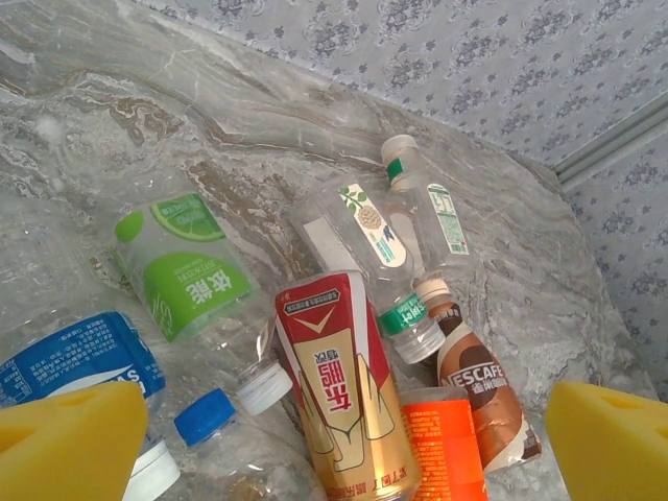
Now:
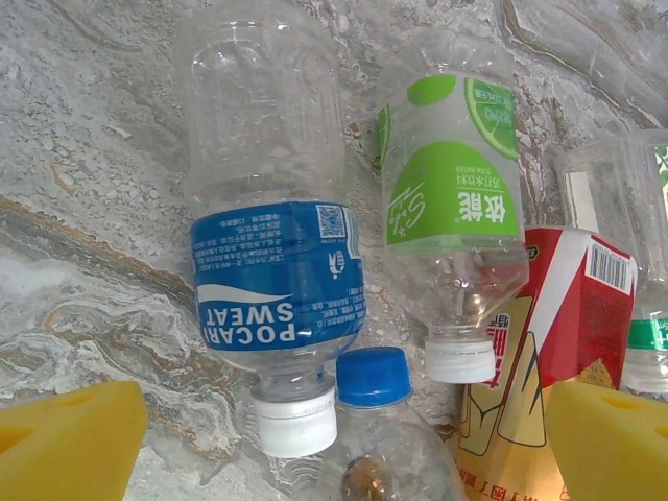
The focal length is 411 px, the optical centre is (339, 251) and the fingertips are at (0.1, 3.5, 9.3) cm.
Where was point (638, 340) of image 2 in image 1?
[395, 326]
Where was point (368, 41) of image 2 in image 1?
[87, 190]
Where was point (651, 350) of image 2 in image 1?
[407, 328]
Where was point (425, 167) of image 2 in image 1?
[155, 281]
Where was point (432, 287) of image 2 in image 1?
[206, 358]
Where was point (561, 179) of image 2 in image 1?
[299, 231]
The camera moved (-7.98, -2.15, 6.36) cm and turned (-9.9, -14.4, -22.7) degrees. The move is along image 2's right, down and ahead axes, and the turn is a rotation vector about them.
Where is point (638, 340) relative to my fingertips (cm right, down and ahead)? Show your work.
In image 1: (395, 326)
Lens distortion: small
Corrected for the turn = (395, 326) rotated by (9.9, 14.4, 22.7) degrees = (480, 295)
Parallax in x = 480 - 638 = -158 px
Pixels from centre = 480 - 339 = 141 px
Depth = (focal length × move right - pixels from centre × move ahead) / parallax = (411 × (-7.98) - 141 × 6.36) / (-158) = (-3279.78 - 896.76) / (-158) = -4176.54 / (-158) = 26.4 cm
Right of the camera ≈ 19.5 cm
Down from the camera ≈ 5.9 cm
Offset = (right, down, depth) - fingertips = (19.5, 5.9, 26.4) - (0.1, 3.5, 9.3) = (19.4, 2.4, 17.1) cm
Between the fingers? no
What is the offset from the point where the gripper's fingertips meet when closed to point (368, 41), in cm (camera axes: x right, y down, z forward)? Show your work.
In image 1: (87, 190)
Lens distortion: small
Corrected for the turn = (87, 190) rotated by (9.9, 14.4, 22.7) degrees = (253, 56)
Parallax in x = 253 - 368 = -115 px
Pixels from centre = 253 - 339 = -86 px
Depth = (focal length × move right - pixels from centre × move ahead) / parallax = (411 × (-7.98) - (-86) × 6.36) / (-115) = (-3279.78 - (-546.96)) / (-115) = -2732.82 / (-115) = 23.8 cm
Right of the camera = (x - centre x) × depth / focal length = (368 - 339) × 23.8 / 411 = 1.7 cm
Down from the camera = (y - centre y) × depth / focal length = (41 - 251) × 23.8 / 411 = -12.2 cm
Offset = (right, down, depth) - fingertips = (1.7, -12.2, 23.8) - (0.1, 3.5, 9.3) = (1.6, -15.7, 14.5) cm
Between the fingers? no
